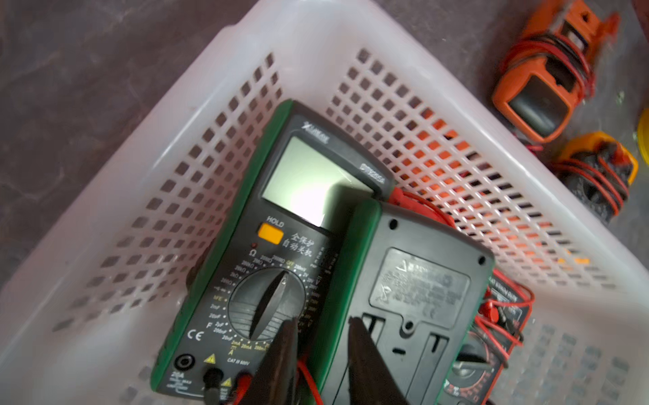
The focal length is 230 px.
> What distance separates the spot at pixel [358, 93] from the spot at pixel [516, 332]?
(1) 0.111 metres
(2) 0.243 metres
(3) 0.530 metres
(2)
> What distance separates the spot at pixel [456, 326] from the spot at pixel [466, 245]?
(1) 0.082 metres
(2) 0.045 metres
(2)
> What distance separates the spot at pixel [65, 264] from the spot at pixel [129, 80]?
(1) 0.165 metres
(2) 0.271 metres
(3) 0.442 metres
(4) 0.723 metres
(1)
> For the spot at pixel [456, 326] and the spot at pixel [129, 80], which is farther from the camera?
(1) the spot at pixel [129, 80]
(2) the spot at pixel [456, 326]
(1)
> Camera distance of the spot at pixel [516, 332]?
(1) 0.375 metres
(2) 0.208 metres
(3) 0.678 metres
(2)
